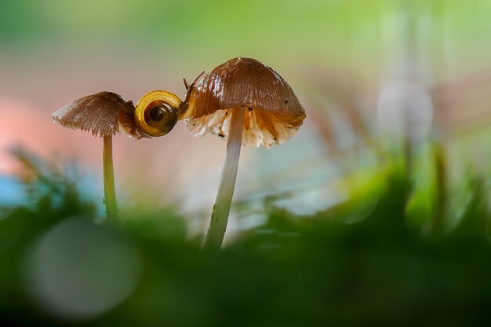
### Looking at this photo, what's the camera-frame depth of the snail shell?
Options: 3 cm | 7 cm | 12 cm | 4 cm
12 cm

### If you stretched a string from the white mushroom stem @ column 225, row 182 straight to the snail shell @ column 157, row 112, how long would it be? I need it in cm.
2 cm

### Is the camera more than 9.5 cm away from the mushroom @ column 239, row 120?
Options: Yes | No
Yes

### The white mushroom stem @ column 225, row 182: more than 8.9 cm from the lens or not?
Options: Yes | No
Yes

